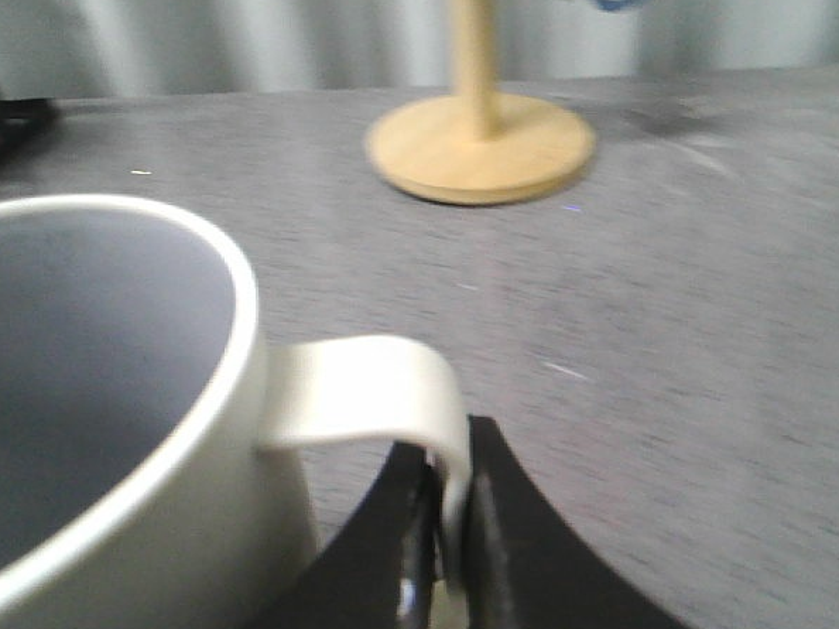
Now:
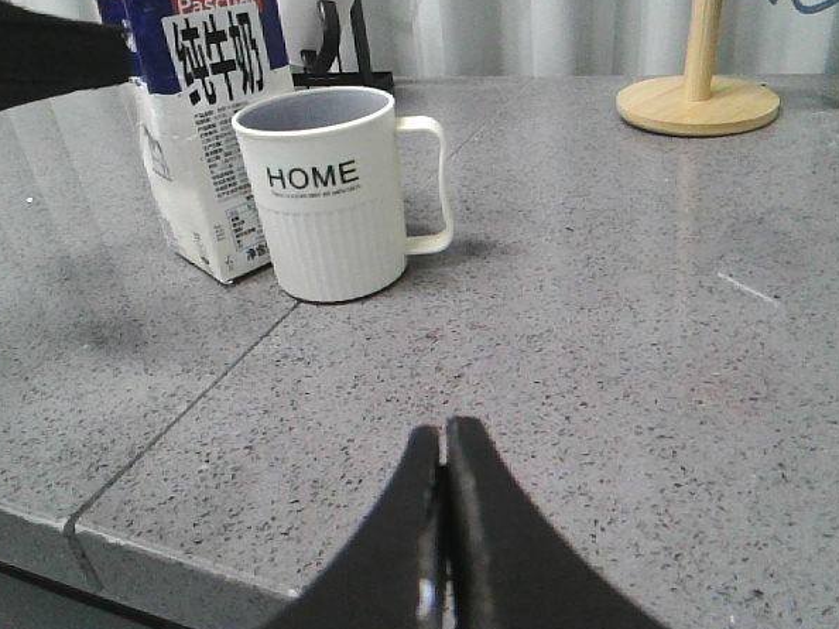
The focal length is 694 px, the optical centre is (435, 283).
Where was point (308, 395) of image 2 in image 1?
out of view
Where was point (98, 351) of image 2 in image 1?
out of view
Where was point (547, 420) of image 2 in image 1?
out of view
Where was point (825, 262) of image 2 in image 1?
[721, 510]
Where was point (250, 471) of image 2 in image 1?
out of view
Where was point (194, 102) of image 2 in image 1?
out of view
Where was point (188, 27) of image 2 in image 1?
out of view
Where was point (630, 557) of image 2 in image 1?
out of view
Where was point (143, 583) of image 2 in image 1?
out of view
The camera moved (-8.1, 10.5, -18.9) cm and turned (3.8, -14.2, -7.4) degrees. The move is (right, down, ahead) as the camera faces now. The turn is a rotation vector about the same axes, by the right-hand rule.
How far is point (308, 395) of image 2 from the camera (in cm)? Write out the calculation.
In image 1: out of view, so can't triangulate
Estimated depth ≈ 30.8 cm
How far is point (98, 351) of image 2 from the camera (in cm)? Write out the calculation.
In image 1: out of view, so can't triangulate
Estimated depth ≈ 35.5 cm
